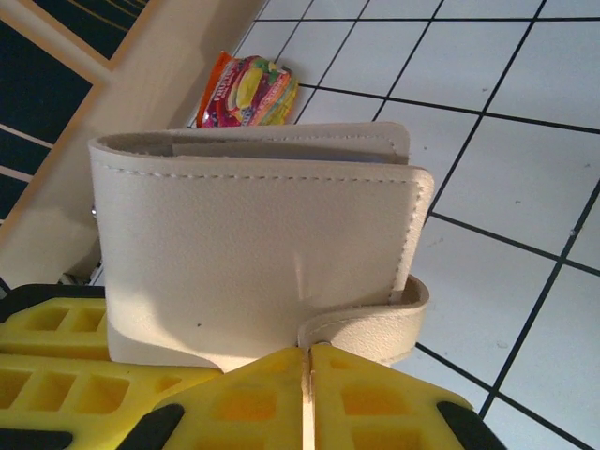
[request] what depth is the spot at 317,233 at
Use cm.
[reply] 7.9 centimeters
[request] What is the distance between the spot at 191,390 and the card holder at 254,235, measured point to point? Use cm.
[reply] 3.1 centimeters
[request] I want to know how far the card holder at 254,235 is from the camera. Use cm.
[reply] 7.5 centimeters
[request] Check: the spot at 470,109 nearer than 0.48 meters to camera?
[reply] yes
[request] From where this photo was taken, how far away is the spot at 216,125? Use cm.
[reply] 45.9 centimeters
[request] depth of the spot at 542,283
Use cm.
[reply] 25.0 centimeters
